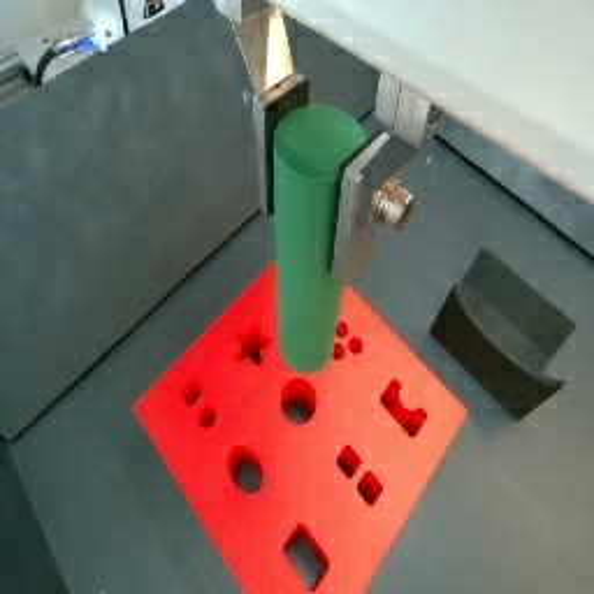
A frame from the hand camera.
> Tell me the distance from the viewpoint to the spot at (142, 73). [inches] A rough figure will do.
Seen from the camera, the spot at (142, 73) lies at a depth of 16 inches.
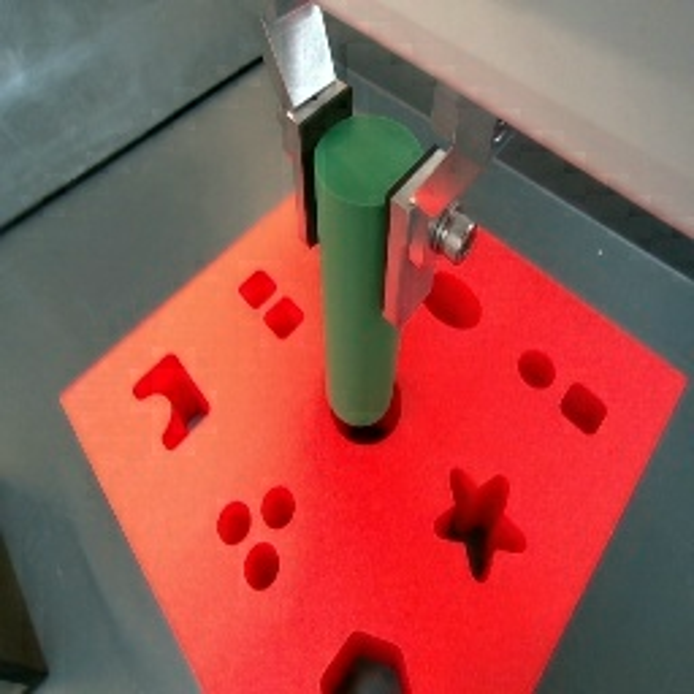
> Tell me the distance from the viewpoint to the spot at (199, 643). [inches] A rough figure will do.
Seen from the camera, the spot at (199, 643) lies at a depth of 7 inches.
